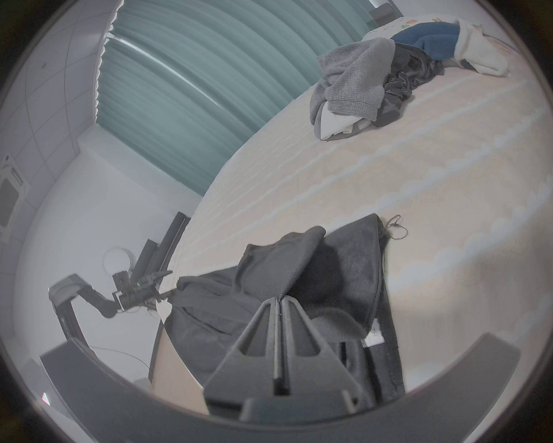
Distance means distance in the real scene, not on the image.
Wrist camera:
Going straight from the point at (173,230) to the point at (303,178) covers 239.5 cm.
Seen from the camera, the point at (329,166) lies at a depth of 22.6 cm.
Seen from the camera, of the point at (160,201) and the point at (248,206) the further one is the point at (160,201).
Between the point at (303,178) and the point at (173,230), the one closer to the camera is the point at (303,178).
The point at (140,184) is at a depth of 177.3 cm.
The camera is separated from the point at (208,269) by 36.6 cm.
